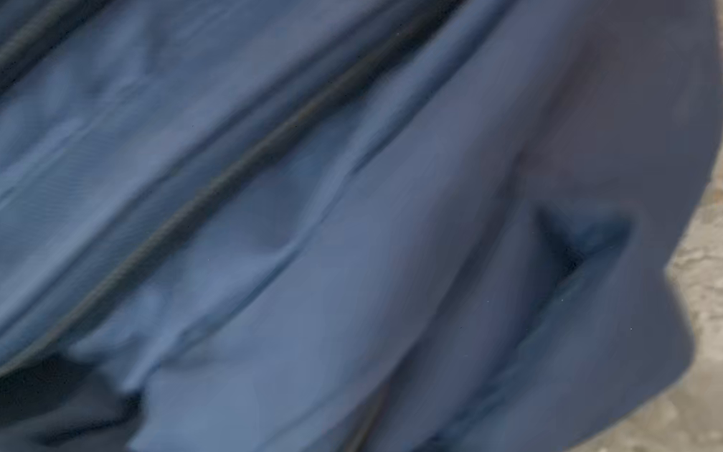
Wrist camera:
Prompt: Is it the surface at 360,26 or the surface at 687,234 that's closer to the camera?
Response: The surface at 360,26

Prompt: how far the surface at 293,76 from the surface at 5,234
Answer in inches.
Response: 2.0 in

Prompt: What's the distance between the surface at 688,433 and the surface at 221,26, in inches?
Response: 4.9 in

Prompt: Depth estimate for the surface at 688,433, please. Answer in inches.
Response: 4.6 in

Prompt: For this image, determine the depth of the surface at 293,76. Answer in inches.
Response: 2.6 in

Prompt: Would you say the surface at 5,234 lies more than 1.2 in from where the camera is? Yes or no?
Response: Yes

